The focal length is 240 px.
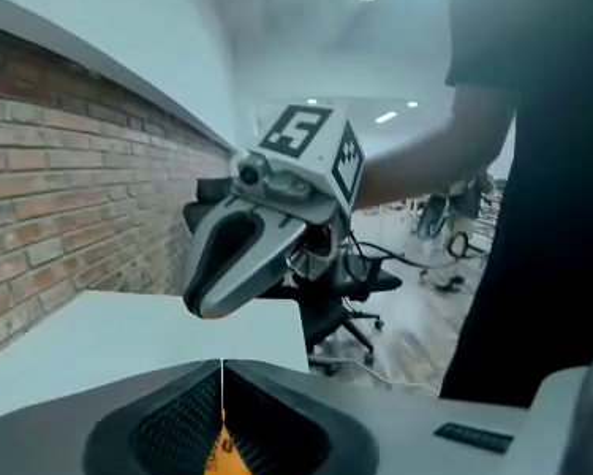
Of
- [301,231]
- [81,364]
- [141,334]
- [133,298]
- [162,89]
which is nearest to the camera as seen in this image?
[301,231]

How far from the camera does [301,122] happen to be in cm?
18.7

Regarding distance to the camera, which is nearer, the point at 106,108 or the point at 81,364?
the point at 81,364

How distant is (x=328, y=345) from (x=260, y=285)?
5.187ft

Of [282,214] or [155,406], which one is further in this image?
[282,214]

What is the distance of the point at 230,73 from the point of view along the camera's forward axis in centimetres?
252.0

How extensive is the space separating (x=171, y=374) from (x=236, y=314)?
430mm

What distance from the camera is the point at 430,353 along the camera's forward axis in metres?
1.493

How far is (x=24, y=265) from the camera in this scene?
0.993 feet

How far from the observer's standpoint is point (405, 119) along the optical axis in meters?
3.678

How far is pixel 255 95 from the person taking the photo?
3006 millimetres

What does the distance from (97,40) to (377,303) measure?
7.960 feet

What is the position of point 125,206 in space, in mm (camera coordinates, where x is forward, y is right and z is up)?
(741, -637, 126)

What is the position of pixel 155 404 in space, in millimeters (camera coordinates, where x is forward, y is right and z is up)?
(59, -43, -56)

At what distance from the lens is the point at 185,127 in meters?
1.408

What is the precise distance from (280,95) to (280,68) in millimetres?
401

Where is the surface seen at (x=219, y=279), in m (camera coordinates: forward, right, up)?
(0.155, -0.052, -0.029)

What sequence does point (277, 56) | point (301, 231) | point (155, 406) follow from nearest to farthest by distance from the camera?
point (155, 406) < point (301, 231) < point (277, 56)

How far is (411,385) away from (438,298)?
4.220ft

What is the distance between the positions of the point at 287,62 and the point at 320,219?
3.704 m

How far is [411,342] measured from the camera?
160.5 centimetres

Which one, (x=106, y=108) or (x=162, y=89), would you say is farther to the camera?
(x=162, y=89)

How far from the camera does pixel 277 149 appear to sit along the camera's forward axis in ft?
0.613
